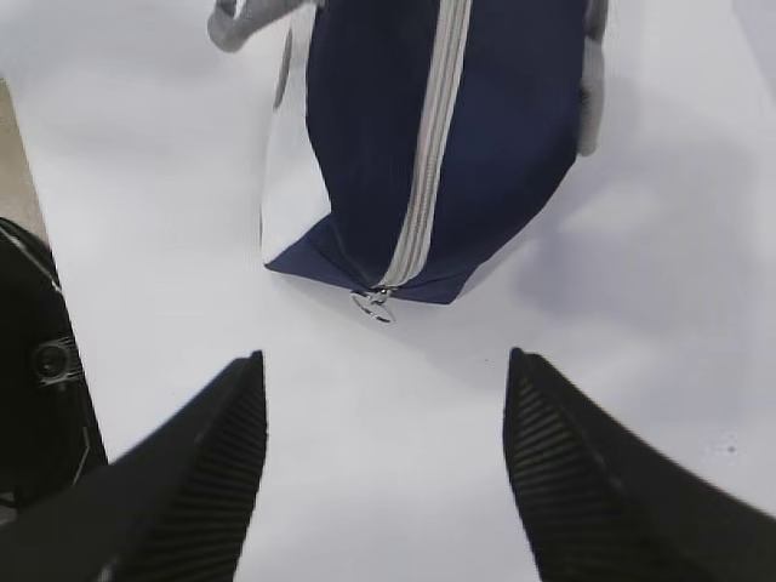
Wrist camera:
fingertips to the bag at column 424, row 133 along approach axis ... 5.3 inches
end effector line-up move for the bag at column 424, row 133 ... right by 0.7 inches and up by 1.0 inches
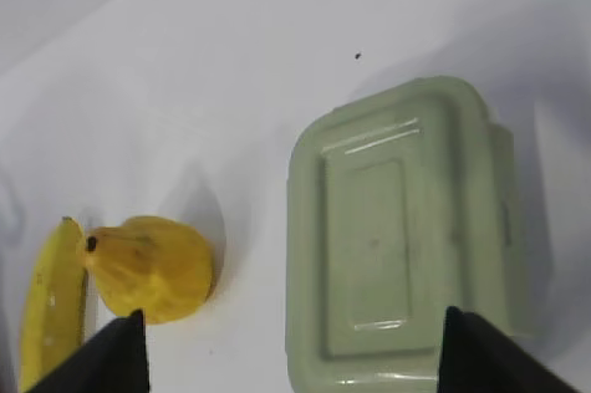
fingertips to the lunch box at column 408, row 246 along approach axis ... 4.9 inches
